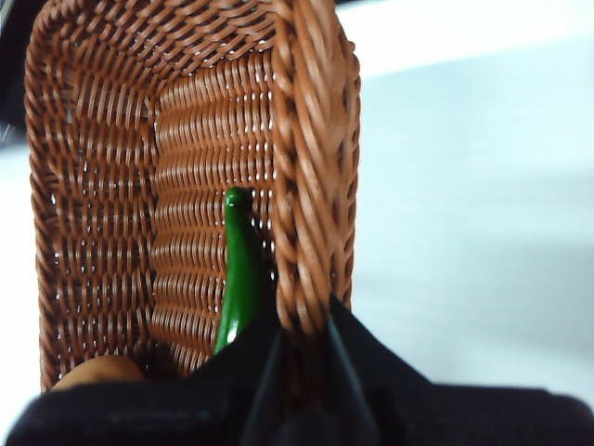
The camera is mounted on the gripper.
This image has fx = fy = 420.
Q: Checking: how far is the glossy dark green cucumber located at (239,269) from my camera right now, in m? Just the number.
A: 0.166
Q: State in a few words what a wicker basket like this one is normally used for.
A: Holding and carrying things
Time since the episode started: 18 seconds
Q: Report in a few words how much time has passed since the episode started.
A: 18 seconds
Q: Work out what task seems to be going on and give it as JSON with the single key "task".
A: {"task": "gripping or moving the wicker basket by its rim or handle"}
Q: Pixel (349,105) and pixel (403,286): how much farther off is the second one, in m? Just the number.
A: 0.176
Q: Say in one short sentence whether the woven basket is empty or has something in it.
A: The woven basket has something in it.
